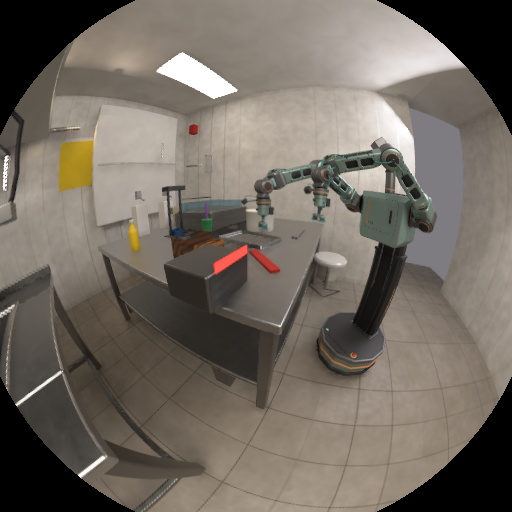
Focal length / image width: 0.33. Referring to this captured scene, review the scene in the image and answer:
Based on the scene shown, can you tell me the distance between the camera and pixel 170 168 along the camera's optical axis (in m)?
2.42

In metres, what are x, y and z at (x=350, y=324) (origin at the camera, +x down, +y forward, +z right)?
(0.560, 1.170, 0.773)

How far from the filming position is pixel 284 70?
48.41 inches

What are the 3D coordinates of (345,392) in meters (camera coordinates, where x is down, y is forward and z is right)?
(0.968, 0.816, 0.635)

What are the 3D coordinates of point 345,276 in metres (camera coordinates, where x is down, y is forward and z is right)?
(0.310, 2.322, 1.352)

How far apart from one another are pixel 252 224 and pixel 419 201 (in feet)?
4.06

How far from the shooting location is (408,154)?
133.8cm

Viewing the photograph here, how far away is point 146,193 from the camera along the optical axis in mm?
2137

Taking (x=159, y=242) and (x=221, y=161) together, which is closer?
(x=159, y=242)

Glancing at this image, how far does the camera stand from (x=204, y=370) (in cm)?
104.5

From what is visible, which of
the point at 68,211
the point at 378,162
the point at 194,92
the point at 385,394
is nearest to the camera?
the point at 378,162

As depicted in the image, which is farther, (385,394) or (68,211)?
(68,211)

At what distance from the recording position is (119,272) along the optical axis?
2.11 meters

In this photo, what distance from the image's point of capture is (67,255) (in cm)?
125.4

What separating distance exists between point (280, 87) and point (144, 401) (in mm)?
3863

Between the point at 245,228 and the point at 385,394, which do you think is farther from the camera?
the point at 245,228

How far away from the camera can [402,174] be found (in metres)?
0.42

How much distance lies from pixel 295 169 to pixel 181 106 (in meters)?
3.11

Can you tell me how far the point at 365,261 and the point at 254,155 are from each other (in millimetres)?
2290

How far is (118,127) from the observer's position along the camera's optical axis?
4.304 feet

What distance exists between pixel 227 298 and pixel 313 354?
1.10 metres

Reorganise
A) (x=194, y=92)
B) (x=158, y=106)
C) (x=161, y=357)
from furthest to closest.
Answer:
(x=158, y=106)
(x=194, y=92)
(x=161, y=357)

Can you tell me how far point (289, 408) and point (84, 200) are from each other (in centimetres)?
312.1
